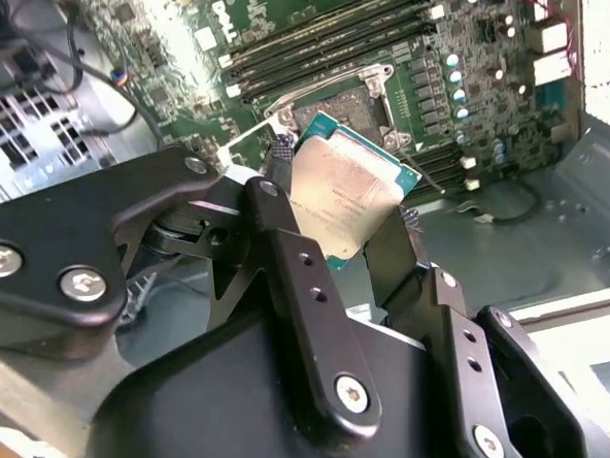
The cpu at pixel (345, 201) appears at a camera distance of 14.8 centimetres.
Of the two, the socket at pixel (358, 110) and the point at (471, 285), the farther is the socket at pixel (358, 110).
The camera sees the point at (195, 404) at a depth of 5.6 centimetres.
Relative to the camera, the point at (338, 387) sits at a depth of 6.1 centimetres.
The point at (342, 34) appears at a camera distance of 28.5 centimetres.
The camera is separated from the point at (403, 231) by 14.1 centimetres.
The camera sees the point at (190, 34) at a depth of 29.0 centimetres.
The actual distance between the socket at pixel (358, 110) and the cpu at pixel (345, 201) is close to 18.4 centimetres.
